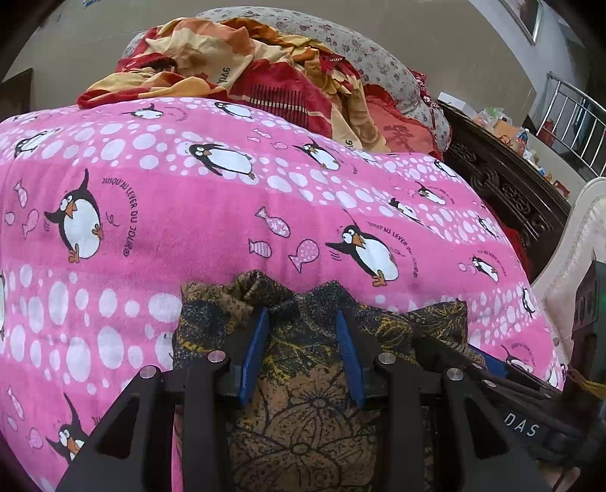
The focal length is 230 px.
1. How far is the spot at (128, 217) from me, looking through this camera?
9.4 centimeters
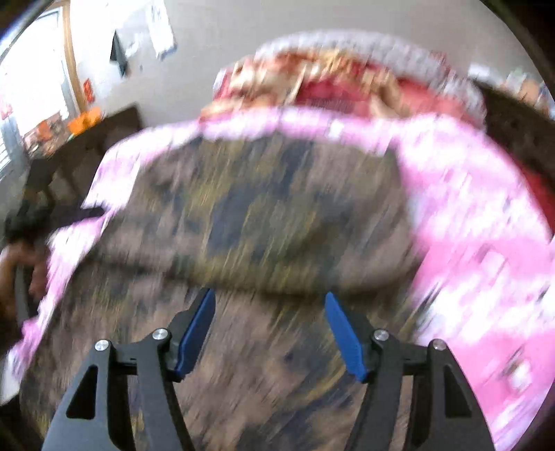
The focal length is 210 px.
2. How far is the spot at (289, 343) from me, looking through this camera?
12.7 centimeters
